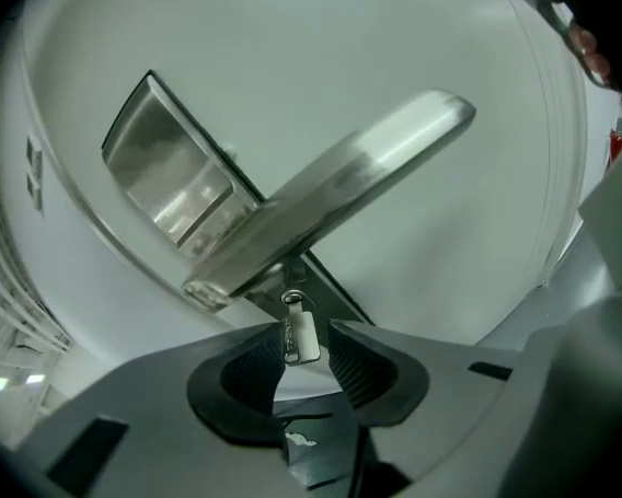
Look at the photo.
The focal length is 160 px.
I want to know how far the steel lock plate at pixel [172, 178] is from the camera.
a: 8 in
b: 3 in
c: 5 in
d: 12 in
b
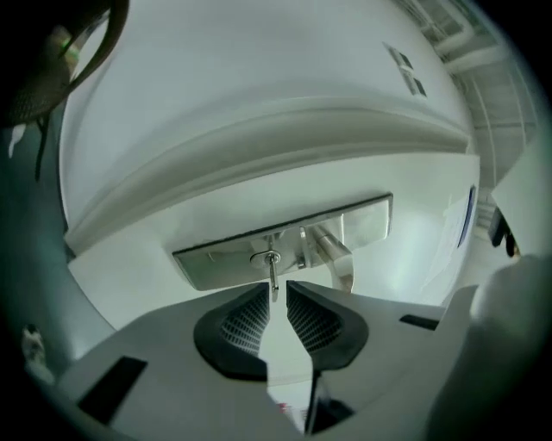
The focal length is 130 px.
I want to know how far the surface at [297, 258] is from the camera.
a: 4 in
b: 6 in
b
